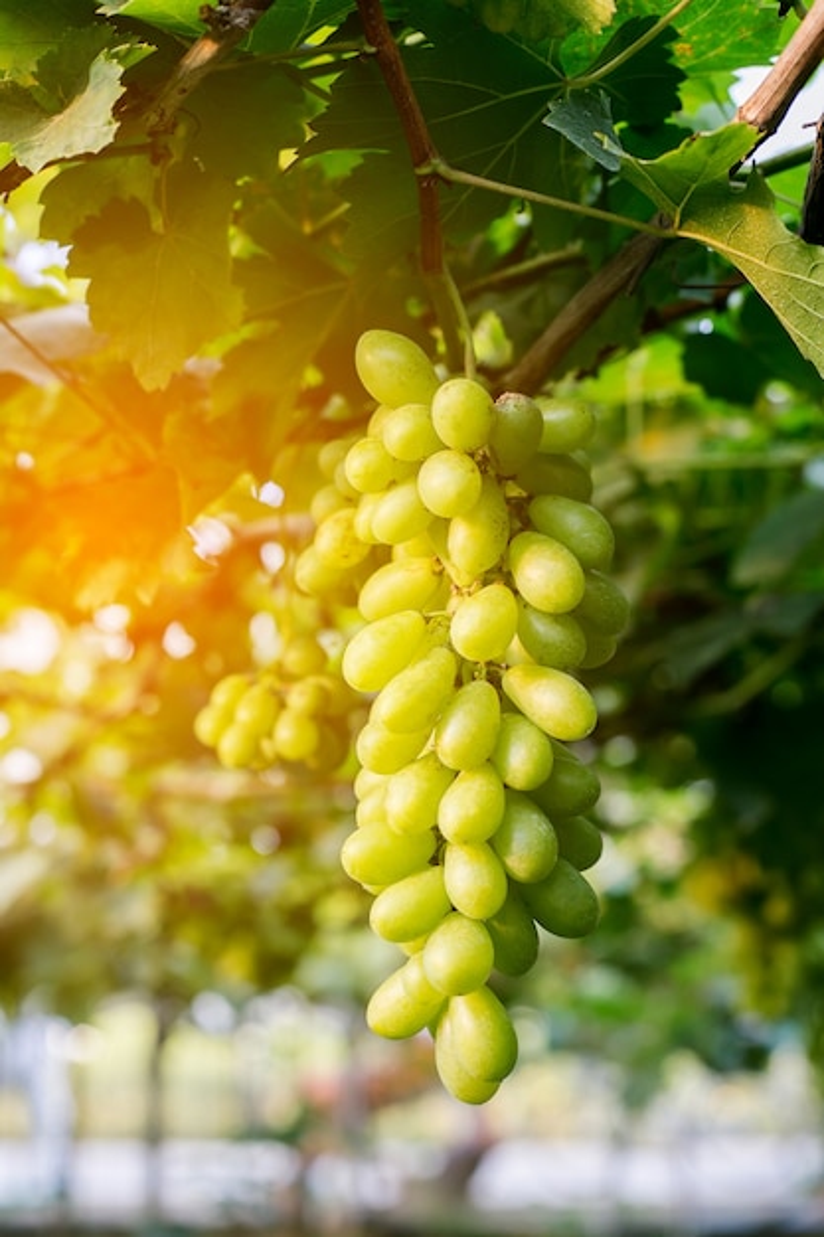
Prompt: Does the spot at <457, 745> appear closer to the camera than the spot at <283, 95> in this picture?
Response: yes

Prompt: camera to the green grape @ <479, 536> distance pls
Use centimeters. Roughly is fine. Say it as you would aloud.
Response: sixty-three centimetres

Prompt: Where along the depth axis is the bunch of green grapes @ <473, 692>, counting from the camera, in centimeters? Roughly is fine. Say it as you would aloud.
Response: sixty-two centimetres

Prompt: The green grape @ <479, 536> is how far from the bunch of green grapes @ <473, 692>, in centimeters? Roughly is fine. Say it as you would aloud.
Response: five centimetres

Prompt: What's the camera's distance to the spot at <408, 591>, in centimeters? Roughly is fine. Say it as you would aloud.
Response: sixty-five centimetres

